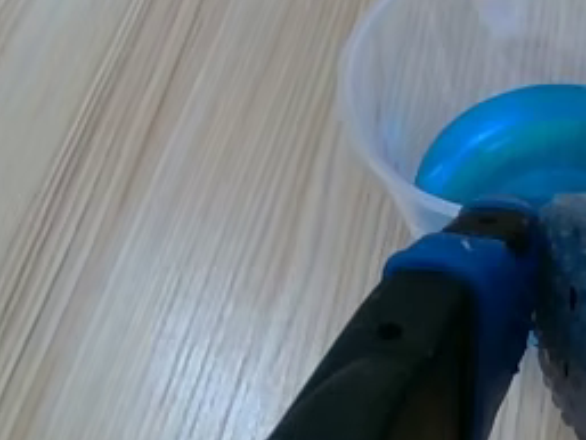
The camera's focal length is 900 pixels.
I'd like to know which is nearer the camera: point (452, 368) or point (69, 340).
Point (452, 368)

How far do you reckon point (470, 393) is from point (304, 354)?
17.7 centimeters

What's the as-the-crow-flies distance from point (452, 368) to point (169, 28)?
31.4 centimeters

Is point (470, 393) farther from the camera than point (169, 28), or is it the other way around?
Point (169, 28)

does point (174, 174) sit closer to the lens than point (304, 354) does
No

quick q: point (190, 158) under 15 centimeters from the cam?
No

